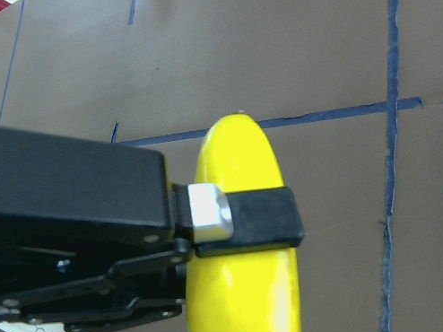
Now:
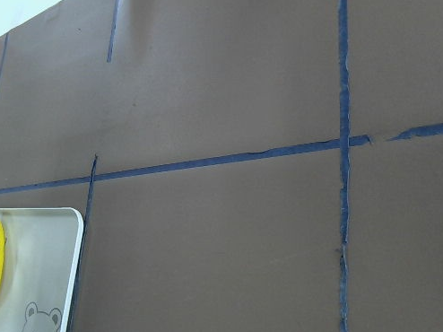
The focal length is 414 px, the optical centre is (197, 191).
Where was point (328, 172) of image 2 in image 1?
[373, 138]
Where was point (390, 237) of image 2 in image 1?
[442, 208]
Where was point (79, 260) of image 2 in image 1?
hidden
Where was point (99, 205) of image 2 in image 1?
hidden
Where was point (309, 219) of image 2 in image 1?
[350, 188]
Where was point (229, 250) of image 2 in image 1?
hidden
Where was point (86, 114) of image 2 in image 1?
[106, 79]
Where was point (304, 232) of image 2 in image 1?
[343, 203]
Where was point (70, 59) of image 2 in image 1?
[89, 22]
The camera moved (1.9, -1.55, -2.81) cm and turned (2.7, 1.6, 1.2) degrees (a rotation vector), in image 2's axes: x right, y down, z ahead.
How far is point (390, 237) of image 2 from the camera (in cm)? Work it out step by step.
Same point in image 1: (442, 208)
Lens distortion: small
With the camera's turn undone = (442, 208) rotated by (-2.7, -1.6, -1.2) degrees = (428, 222)
Shift in x = 428 − 390 = 38 px
Pixels from centre = 428 − 197 = 231 px
Depth = (focal length × move right − pixels from centre × move ahead) / shift = (414 × 1.9 − 231 × (-2.81)) / 38 = (786.6 − (-649.11)) / 38 = 1435.71 / 38 = 37.8 cm
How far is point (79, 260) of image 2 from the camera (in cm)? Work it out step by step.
Same point in image 1: hidden, so can't triangulate
Depth ≈ 63.5 cm
